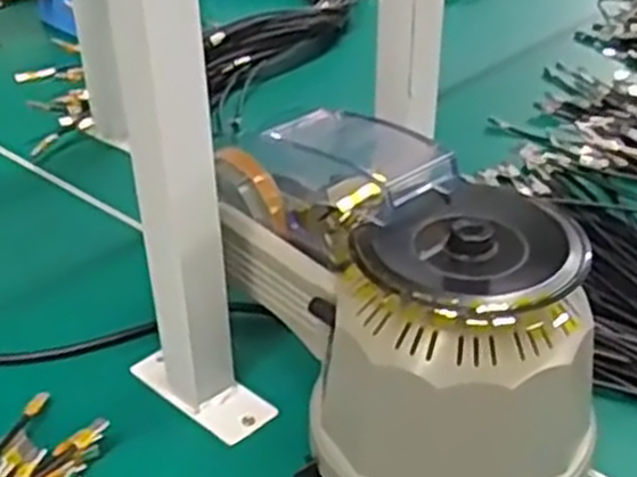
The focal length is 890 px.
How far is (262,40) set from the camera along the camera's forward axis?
998mm

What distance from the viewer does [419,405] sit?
41.4cm

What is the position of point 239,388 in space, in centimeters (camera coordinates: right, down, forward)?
(-4.9, 9.5, 56.2)

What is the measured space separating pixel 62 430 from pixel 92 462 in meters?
0.035

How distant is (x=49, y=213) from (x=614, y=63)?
0.645 metres

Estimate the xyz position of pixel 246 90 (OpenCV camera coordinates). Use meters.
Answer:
(-0.073, -0.152, 0.953)

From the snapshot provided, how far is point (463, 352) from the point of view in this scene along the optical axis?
1.346 feet

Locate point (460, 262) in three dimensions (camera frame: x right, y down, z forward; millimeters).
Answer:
(71, 12, 437)

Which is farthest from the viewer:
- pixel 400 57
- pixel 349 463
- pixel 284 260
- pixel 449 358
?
pixel 400 57

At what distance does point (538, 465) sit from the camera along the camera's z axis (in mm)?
439

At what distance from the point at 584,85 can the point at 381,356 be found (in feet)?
2.062

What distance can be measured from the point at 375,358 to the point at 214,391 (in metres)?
0.155

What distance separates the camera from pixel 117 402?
1.816ft

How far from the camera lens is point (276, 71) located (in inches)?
39.57

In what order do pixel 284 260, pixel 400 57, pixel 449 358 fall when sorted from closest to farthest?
pixel 449 358 < pixel 284 260 < pixel 400 57

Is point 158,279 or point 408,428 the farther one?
point 158,279

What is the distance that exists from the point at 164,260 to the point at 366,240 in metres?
0.121

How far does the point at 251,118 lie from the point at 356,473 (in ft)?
1.748

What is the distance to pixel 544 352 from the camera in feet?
1.363

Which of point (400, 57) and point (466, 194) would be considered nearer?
point (466, 194)

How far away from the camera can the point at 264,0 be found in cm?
120.5

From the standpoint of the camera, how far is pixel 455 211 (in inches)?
18.65

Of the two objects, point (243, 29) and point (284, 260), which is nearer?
point (284, 260)
